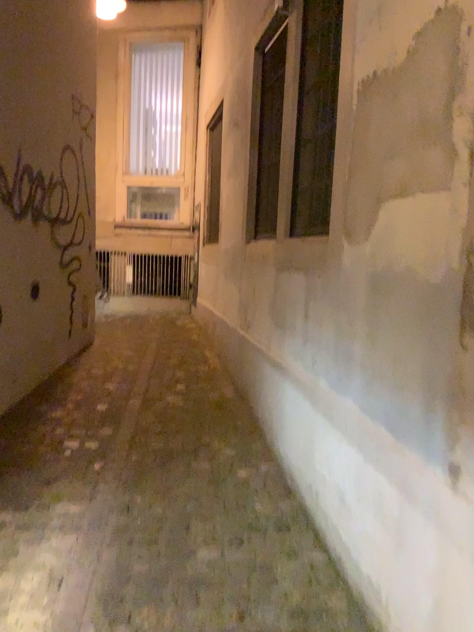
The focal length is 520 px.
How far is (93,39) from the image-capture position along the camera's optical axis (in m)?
4.90

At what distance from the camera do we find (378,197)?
165 centimetres

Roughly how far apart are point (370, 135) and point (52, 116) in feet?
9.02

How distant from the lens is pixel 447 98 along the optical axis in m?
1.30

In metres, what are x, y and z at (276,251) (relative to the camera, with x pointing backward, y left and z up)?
(-2.85, -0.22, 0.31)

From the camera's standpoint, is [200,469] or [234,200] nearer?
[200,469]

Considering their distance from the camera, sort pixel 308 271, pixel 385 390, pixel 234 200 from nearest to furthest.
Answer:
pixel 385 390 → pixel 308 271 → pixel 234 200

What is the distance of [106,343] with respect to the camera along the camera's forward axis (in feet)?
16.2

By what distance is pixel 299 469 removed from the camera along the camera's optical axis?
234cm

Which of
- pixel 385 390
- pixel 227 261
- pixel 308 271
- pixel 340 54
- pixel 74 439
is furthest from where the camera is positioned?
pixel 227 261

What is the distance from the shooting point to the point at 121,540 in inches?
78.8

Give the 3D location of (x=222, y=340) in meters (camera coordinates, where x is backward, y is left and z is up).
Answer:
(-4.18, 0.11, -0.25)

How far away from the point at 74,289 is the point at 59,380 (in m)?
0.84

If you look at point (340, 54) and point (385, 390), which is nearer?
point (385, 390)

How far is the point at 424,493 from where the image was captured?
135 cm

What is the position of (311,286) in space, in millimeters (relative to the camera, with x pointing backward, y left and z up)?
(-2289, -329, 99)

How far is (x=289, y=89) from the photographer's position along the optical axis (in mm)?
2771

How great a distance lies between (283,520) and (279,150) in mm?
1876

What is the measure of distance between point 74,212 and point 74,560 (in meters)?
3.00

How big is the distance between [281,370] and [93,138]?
345cm

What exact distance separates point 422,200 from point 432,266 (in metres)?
0.19

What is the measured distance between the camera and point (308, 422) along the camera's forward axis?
2215mm

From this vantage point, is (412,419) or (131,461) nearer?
(412,419)
